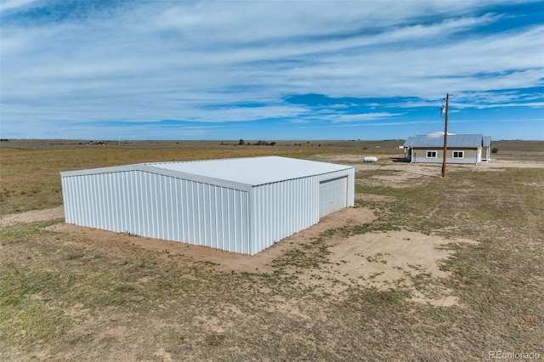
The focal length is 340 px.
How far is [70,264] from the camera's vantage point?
976cm

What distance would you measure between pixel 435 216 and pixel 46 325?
15234 millimetres

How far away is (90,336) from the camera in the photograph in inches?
244

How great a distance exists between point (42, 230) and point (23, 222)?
2299 millimetres

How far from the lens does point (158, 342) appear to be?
602 cm

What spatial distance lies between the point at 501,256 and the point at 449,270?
2422 millimetres

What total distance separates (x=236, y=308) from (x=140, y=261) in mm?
4248

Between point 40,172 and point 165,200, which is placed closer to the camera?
point 165,200

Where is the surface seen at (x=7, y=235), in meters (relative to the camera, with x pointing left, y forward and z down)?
(10.11, 12.80, 2.09)

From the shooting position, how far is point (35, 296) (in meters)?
7.83

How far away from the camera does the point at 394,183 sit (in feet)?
88.6

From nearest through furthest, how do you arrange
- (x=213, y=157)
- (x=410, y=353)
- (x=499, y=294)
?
(x=410, y=353), (x=499, y=294), (x=213, y=157)

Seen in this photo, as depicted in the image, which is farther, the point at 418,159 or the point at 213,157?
the point at 213,157

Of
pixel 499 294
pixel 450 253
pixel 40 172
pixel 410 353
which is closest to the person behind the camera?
pixel 410 353

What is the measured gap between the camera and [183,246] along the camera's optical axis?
37.3 ft

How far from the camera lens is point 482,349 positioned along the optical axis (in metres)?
5.79

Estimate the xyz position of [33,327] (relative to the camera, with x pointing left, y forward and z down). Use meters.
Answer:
(4.63, 6.51, 2.85)

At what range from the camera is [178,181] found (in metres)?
11.6

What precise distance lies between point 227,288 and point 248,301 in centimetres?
85

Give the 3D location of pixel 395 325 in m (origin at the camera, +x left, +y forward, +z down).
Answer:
(-2.41, 6.53, 2.82)

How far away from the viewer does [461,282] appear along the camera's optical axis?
27.8 feet

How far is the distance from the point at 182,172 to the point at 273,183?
124 inches
